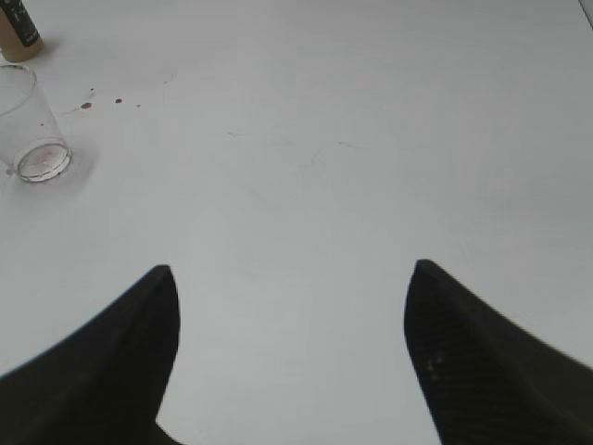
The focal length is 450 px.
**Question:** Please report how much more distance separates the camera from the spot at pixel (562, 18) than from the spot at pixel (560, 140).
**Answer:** About 11.3 cm.

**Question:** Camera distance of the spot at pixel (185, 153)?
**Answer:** About 45.0 cm.

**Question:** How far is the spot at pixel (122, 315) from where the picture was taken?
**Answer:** About 9.0 cm.

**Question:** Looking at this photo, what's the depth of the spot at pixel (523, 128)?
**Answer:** About 44.6 cm.

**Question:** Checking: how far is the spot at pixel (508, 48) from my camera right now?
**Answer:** About 52.0 cm.

